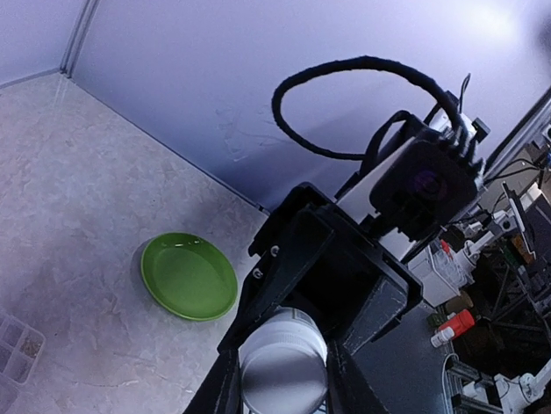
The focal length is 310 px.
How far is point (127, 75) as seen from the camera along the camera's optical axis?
0.658m

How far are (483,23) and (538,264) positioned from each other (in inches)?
148.03

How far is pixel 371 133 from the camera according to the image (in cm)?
63.9

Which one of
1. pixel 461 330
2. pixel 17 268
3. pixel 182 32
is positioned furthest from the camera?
pixel 461 330

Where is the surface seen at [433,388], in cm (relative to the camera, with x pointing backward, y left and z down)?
(-55.7, -35.8, 41.0)

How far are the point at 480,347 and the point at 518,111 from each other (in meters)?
3.027

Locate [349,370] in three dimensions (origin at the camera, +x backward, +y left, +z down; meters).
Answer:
(-0.075, -0.020, 0.045)

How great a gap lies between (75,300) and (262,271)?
0.283 meters

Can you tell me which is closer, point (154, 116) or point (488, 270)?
point (154, 116)

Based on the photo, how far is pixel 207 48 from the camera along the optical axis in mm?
606

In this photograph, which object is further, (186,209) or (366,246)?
(186,209)

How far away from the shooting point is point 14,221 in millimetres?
312

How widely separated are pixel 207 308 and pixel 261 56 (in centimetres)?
49.8

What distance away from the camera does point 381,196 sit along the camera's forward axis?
0.135 m

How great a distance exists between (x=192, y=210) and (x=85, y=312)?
0.284 metres

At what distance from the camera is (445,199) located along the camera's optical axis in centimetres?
11.5

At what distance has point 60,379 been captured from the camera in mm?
234

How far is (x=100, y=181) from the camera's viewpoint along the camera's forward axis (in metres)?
0.462

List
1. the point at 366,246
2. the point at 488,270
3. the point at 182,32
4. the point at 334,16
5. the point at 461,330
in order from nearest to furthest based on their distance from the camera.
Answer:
the point at 366,246, the point at 334,16, the point at 182,32, the point at 461,330, the point at 488,270

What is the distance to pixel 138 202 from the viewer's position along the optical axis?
0.485 metres

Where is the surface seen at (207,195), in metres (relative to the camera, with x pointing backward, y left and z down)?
(-0.609, 0.136, -0.023)

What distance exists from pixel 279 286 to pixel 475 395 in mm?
841

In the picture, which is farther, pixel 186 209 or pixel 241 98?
pixel 241 98
